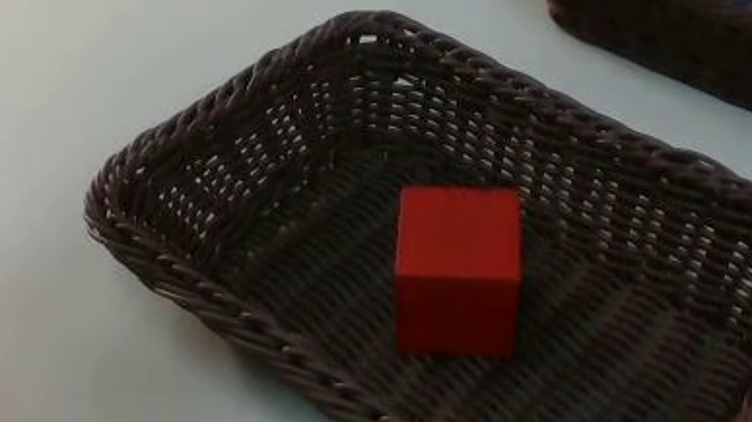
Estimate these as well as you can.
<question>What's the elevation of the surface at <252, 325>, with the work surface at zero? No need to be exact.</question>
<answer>~58 mm</answer>
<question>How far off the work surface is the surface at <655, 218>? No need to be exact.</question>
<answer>~41 mm</answer>
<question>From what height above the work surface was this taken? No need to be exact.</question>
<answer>~391 mm</answer>
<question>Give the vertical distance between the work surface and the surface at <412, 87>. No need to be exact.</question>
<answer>~42 mm</answer>
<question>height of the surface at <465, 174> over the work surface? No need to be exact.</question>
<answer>~17 mm</answer>
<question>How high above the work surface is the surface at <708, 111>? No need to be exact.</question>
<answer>~0 mm</answer>
